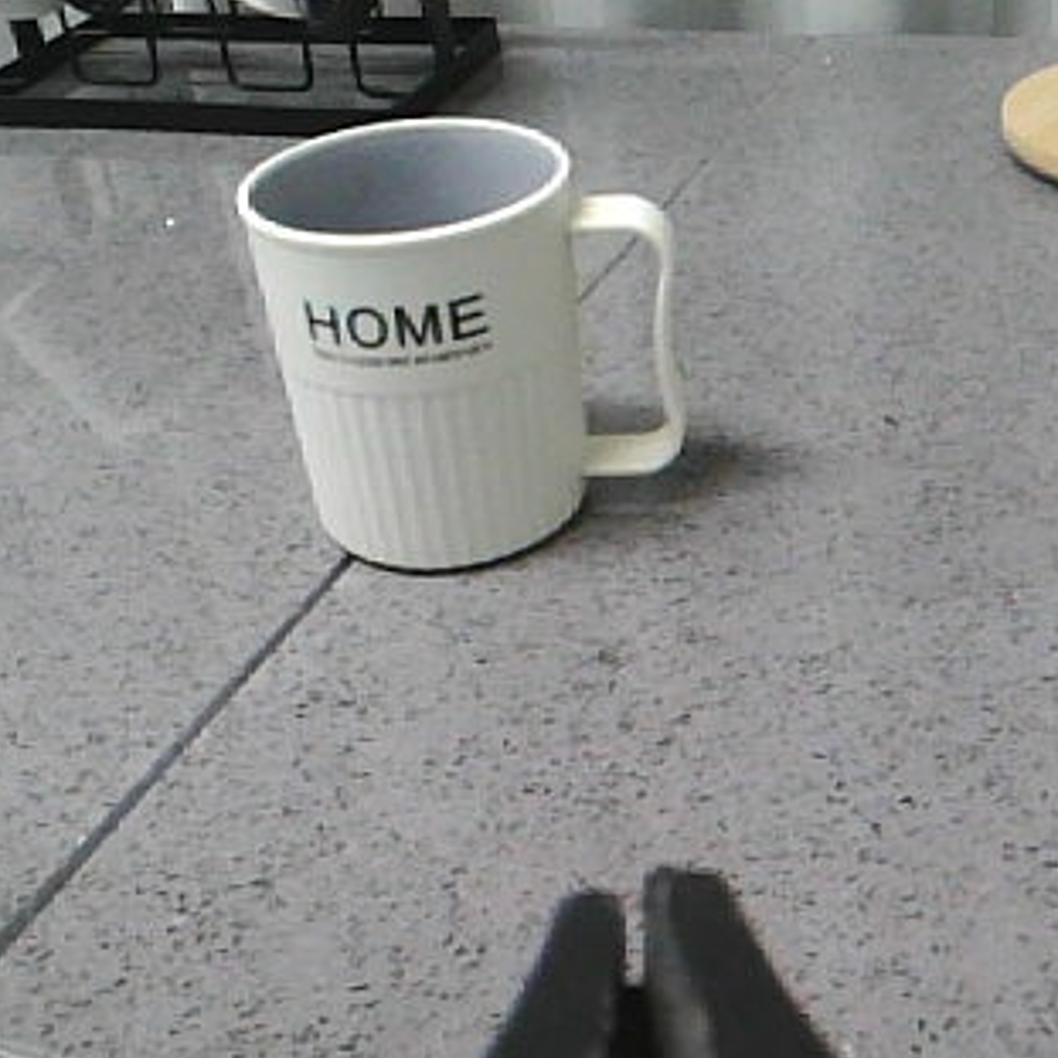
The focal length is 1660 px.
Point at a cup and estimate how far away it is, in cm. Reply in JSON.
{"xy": [413, 239], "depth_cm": 37.2}
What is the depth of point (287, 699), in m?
0.395
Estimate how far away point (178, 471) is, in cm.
49.2
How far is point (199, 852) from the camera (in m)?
0.353
